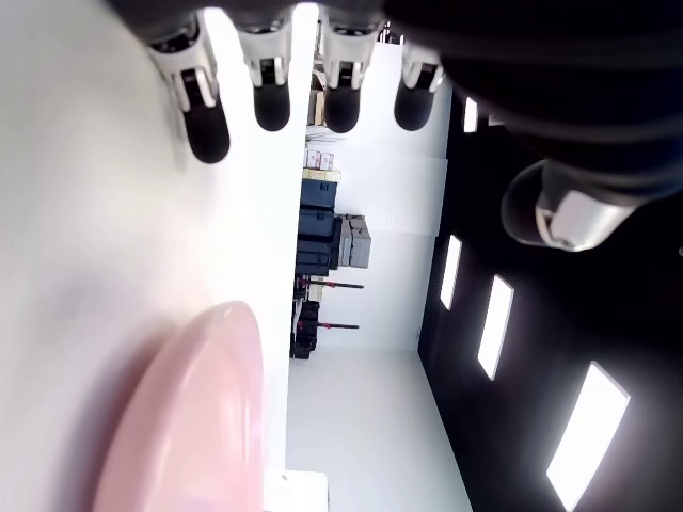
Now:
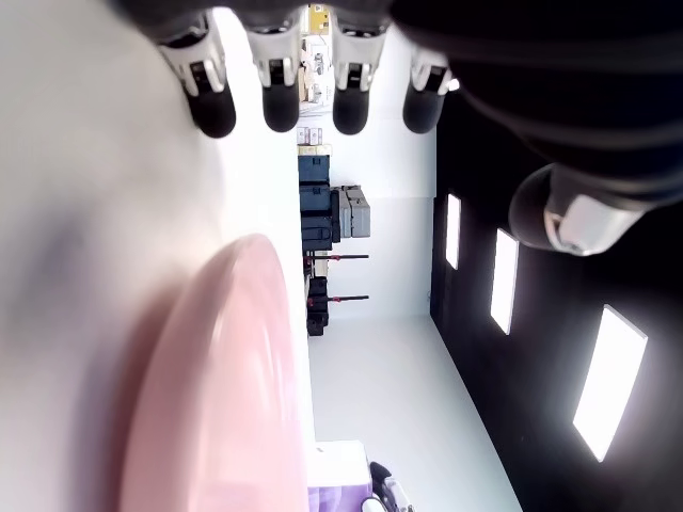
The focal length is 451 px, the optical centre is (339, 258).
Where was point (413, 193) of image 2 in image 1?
[415, 230]
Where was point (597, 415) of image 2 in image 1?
[571, 469]
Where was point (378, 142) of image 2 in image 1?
[386, 175]
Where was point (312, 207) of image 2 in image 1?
[313, 232]
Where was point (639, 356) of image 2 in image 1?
[620, 415]
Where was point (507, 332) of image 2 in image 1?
[492, 378]
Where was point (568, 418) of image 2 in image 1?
[542, 469]
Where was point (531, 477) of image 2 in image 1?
out of view
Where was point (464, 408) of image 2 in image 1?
[440, 447]
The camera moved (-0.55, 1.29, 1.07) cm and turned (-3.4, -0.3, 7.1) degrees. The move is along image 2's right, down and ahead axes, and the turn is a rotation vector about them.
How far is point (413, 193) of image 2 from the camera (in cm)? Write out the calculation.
In image 1: (415, 230)
Lens distortion: small
With the camera's turn undone = (415, 230) rotated by (3.4, 0.3, -7.1) degrees = (412, 194)
Disparity in x = 412 - 413 = -1 px, too small to triangulate
Estimated depth: about 392.3 cm
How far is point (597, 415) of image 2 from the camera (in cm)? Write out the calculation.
In image 1: (571, 469)
Lens distortion: too large to triangulate
Estimated depth: about 187.5 cm
